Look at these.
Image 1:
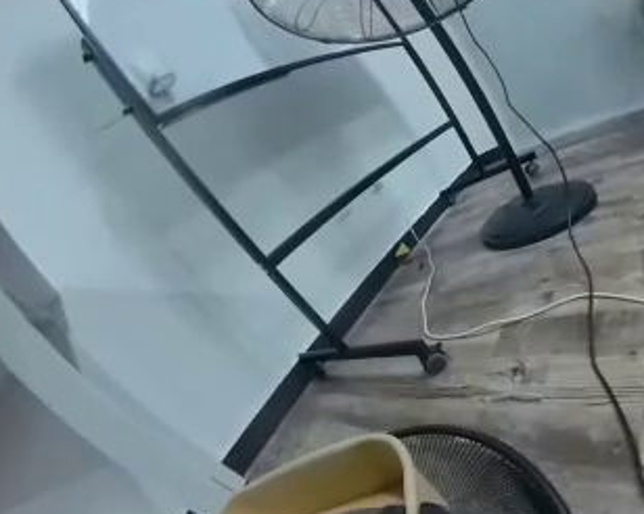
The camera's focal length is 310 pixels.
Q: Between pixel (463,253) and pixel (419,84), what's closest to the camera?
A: pixel (463,253)
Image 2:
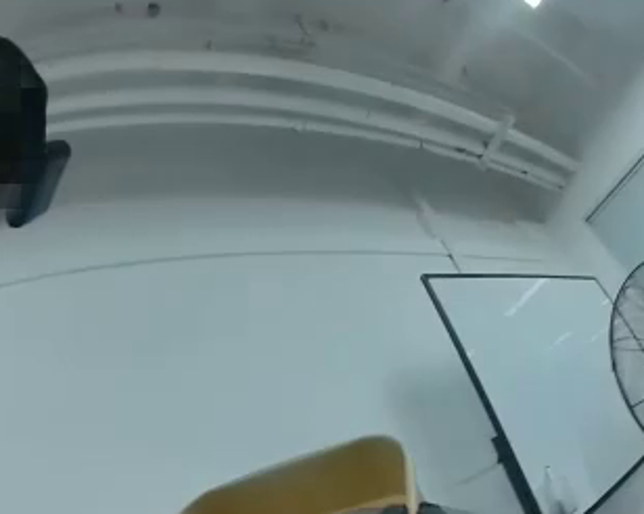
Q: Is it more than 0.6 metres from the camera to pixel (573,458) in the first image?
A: no
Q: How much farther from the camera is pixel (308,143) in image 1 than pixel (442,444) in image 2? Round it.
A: 0.47 metres
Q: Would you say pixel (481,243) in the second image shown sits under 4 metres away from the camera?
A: yes
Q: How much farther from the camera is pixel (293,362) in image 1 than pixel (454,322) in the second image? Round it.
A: 0.16 metres
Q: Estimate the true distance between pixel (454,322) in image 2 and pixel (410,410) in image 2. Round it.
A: around 0.36 metres
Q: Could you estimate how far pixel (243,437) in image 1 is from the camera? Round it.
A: around 0.88 metres
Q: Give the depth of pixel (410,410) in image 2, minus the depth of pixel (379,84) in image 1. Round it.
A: -0.75 metres
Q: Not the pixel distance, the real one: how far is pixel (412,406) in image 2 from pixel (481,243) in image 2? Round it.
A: around 1.29 metres
